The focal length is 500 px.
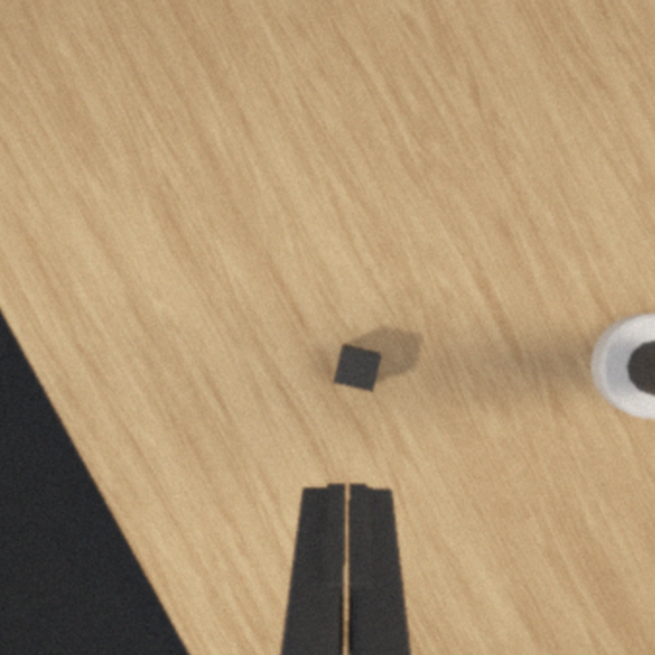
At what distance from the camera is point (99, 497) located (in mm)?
848

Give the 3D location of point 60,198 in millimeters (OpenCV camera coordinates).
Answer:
(-246, -120, 473)

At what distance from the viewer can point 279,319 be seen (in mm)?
464

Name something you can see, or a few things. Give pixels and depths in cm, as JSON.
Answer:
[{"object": "block", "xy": [358, 368], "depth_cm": 42.2}]

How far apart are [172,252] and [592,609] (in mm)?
507

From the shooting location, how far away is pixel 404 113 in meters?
0.445

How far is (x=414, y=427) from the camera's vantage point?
460mm

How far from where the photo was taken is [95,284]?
476 millimetres

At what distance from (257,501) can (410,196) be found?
31.5cm

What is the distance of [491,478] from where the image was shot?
0.458m

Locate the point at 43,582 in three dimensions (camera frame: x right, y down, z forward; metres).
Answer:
(-0.371, 0.332, 0.668)

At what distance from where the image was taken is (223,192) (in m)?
0.462

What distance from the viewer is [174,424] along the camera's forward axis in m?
0.477
